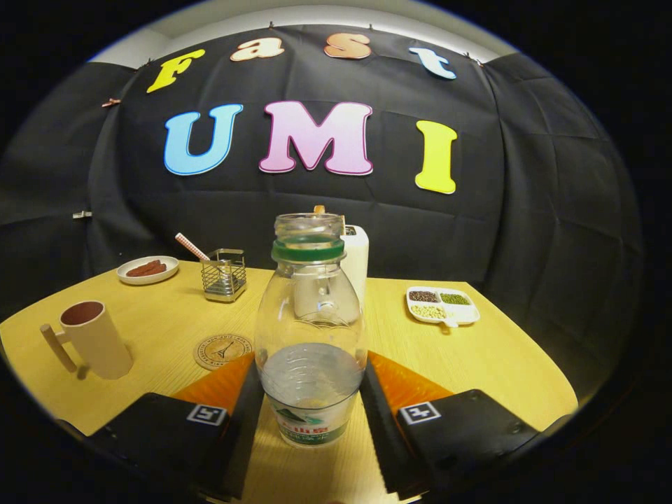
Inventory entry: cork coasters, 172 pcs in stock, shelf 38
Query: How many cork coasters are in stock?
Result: There are 172 pcs in stock.
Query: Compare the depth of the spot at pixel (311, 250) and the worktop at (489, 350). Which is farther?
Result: The worktop at (489, 350)
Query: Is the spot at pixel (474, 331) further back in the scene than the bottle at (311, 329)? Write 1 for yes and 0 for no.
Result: 1
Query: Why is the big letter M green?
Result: The big letter M is not green; it is pink and purple.
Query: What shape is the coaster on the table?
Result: The coaster is round.
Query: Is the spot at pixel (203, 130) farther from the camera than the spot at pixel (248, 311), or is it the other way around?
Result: The spot at pixel (203, 130)
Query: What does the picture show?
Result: A gripper holds a clear plastic bottle over a wooden table with a mug, a plate, a wire basket and a divided dish, in front of a black curtain with colourful letters.
